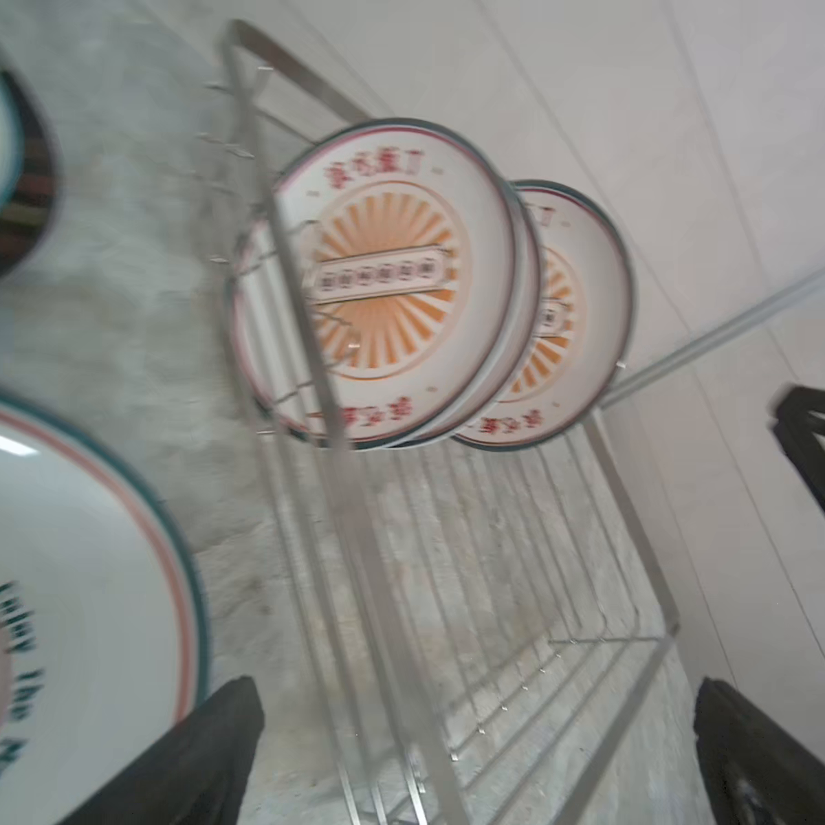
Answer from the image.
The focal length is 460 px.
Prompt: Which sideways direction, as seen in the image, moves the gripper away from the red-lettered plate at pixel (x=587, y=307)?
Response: left

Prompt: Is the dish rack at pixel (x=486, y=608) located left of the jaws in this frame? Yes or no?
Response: no

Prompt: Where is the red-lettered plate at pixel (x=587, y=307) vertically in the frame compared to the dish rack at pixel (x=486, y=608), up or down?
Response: up

